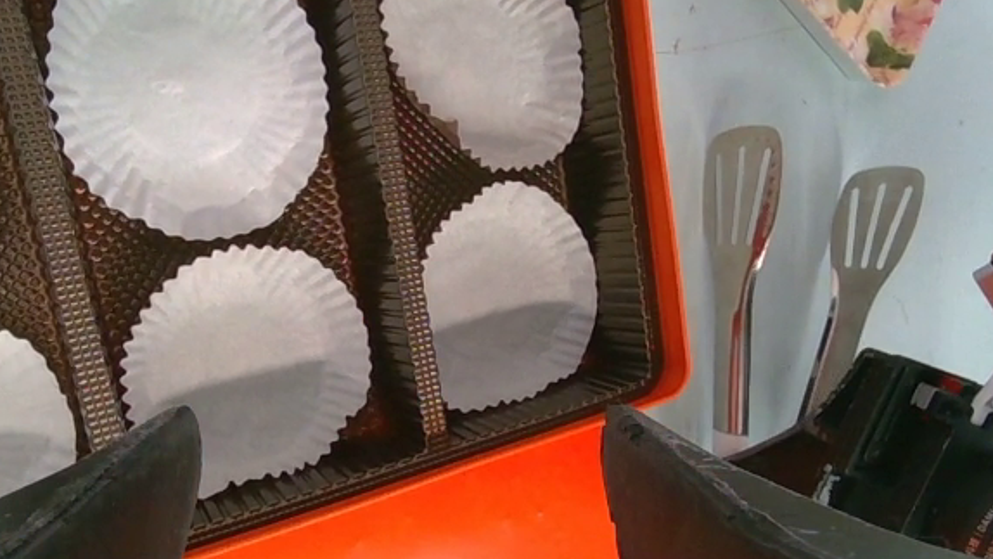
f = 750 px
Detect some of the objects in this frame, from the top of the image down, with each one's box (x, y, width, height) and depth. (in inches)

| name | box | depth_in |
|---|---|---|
| white paper liner | [424, 182, 173, 228] | 12.4 |
| white paper liner | [123, 247, 247, 250] | 10.6 |

